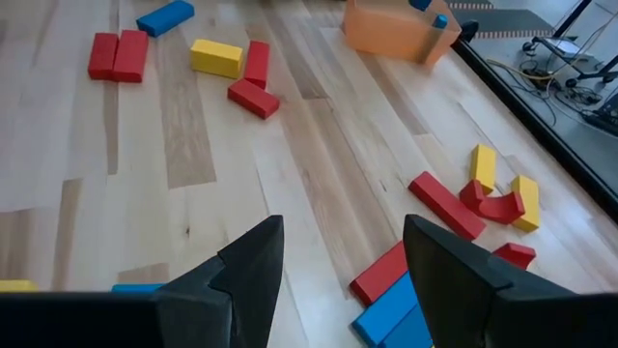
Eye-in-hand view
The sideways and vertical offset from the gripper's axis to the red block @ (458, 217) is 14.8 cm to the right and 10.8 cm down.
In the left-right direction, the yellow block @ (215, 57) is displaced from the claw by 13.7 cm to the left.
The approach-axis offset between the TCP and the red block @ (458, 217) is 21.0 cm.
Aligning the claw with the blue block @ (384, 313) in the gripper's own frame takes 4.8 cm to the right and 14.4 cm down.
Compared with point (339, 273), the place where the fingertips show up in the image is higher.
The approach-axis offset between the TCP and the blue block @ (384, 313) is 10.7 cm.
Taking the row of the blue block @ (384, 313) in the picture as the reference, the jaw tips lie above it.
